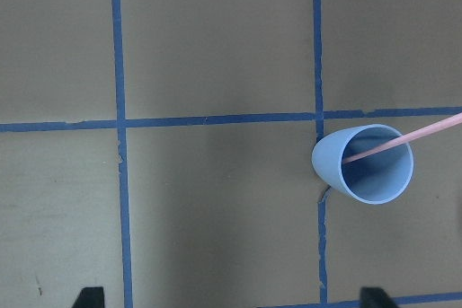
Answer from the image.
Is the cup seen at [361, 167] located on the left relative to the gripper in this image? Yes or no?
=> No
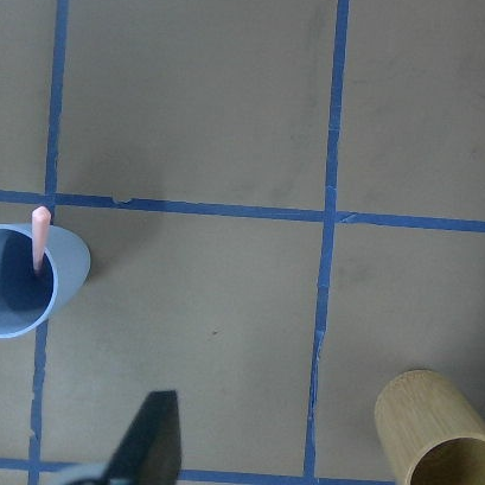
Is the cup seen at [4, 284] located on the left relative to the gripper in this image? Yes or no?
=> Yes
